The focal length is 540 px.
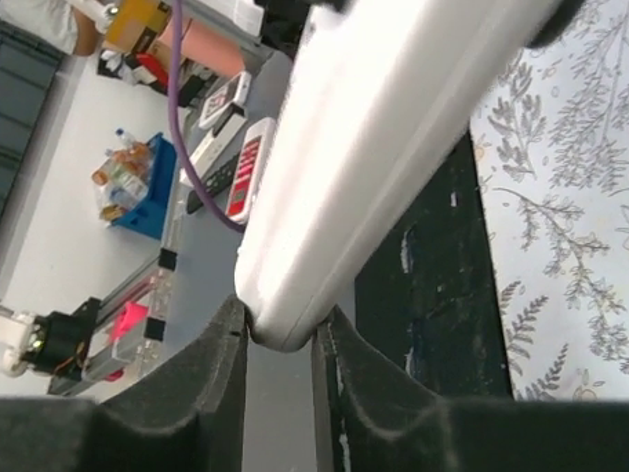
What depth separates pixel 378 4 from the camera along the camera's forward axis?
0.066 meters

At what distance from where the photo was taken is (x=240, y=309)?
127 mm

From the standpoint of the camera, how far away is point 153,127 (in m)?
2.530

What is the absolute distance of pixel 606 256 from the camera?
27.7cm

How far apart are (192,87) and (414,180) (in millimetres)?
939

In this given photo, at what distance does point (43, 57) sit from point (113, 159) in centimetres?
63.3

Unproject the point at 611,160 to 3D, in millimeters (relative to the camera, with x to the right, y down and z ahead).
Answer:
(157, -40, 293)

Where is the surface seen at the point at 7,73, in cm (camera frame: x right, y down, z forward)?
(-131.6, -69.5, 224.5)

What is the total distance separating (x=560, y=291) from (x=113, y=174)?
214.3 centimetres

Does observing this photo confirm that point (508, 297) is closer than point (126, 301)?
Yes

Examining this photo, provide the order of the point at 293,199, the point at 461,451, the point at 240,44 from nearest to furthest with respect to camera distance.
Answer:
the point at 461,451 → the point at 293,199 → the point at 240,44

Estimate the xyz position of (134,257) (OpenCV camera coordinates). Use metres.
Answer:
(-0.783, 0.093, 2.321)

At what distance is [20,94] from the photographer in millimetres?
2249

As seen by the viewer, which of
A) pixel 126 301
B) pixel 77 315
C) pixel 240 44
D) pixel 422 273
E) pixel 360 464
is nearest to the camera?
pixel 360 464

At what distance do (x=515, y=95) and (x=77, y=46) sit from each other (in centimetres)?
100.5

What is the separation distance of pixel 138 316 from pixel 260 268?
2.470 ft

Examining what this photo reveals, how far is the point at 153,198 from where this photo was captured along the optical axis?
2.148 meters

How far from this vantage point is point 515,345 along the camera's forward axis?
29.9 cm

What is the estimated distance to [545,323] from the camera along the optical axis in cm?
29.1

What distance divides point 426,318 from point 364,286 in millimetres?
69

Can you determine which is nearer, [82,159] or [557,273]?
[557,273]

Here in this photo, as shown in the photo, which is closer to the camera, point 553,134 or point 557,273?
point 557,273

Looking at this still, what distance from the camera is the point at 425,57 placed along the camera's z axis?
0.218 ft
